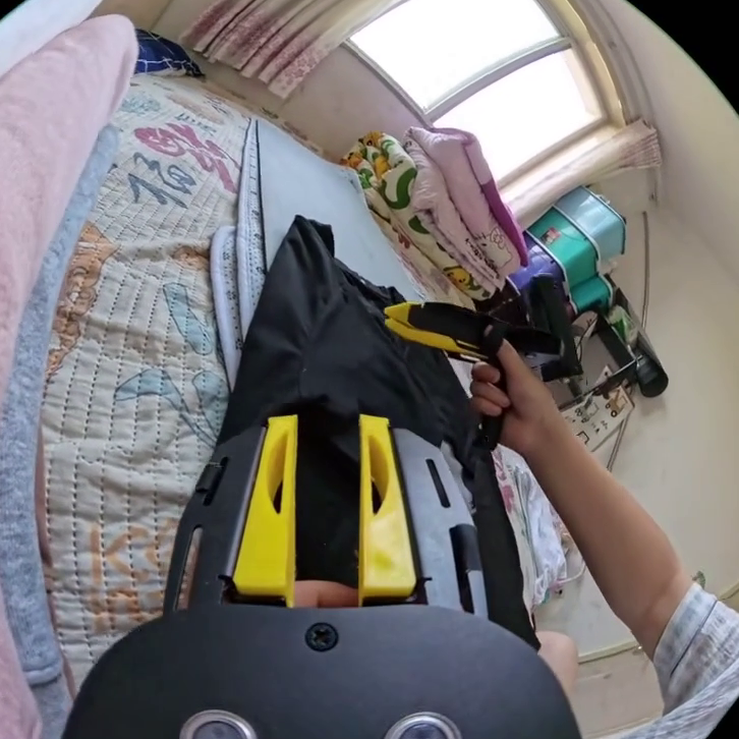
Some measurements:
1. Work out how far the spot at pixel x=579, y=425 is from the camera's viewpoint. Use a full sentence.
From the viewpoint of this photo, the spot at pixel x=579, y=425 is 218.7 cm away.
2. Looking at this photo, what's the depth of the spot at pixel x=517, y=250? Use a full sentence.
Looking through the camera, the spot at pixel x=517, y=250 is about 153.3 cm away.
3. Work out how far the spot at pixel x=204, y=316 is from the spot at pixel x=386, y=252. Use a full sentence.
Measured in 3D, the distance from the spot at pixel x=204, y=316 to the spot at pixel x=386, y=252 is 71.3 cm.
4. Find the depth of the spot at pixel x=204, y=316. Use a full sentence.
From where the picture was taken, the spot at pixel x=204, y=316 is about 23.7 cm away.
5. Is the spot at pixel x=236, y=381 farther from the camera than the spot at pixel x=467, y=214, or is it the other way around? Use a full sentence.
In this photo, of the spot at pixel x=236, y=381 and the spot at pixel x=467, y=214, the more distant one is the spot at pixel x=467, y=214.
6. Which one is closer up, the spot at pixel x=386, y=252 or the spot at pixel x=148, y=181? Use a full sentence.
Depth-wise, of the spot at pixel x=386, y=252 and the spot at pixel x=148, y=181, the nearer is the spot at pixel x=148, y=181.
